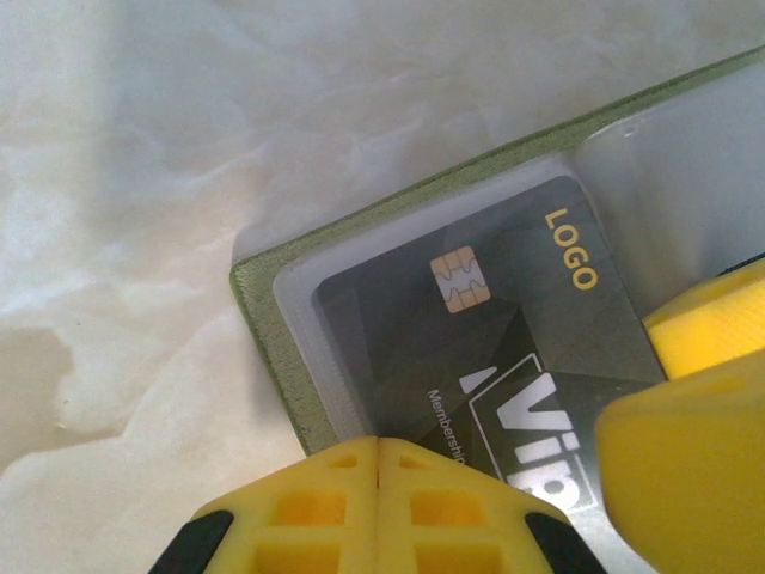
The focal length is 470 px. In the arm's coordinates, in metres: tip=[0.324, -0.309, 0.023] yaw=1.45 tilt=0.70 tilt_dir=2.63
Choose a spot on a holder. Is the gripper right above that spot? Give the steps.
Holder: pixel (269, 346)
Going straight down, the gripper lands at: (367, 456)
Offset right in the picture ~ -0.022 m
Offset up in the picture ~ 0.023 m
Picture right, in the arm's axes = (cos(yaw), sin(yaw)) = (cos(1.45), sin(1.45)) = (0.121, 0.993)
Picture up, in the arm's axes = (-sin(yaw), cos(yaw)) = (-0.993, 0.121)
Move = offset right * picture right + offset up * picture up = -0.022 * (0.121, 0.993) + 0.023 * (-0.993, 0.121) = (-0.026, -0.019) m
New position = tip + move = (0.324, -0.309) + (-0.026, -0.019) = (0.298, -0.328) m
Length of the move = sqrt((-0.026)**2 + (-0.019)**2) = 0.032 m
Lined up (within 0.02 m)? 0.032 >= 0.02, so no
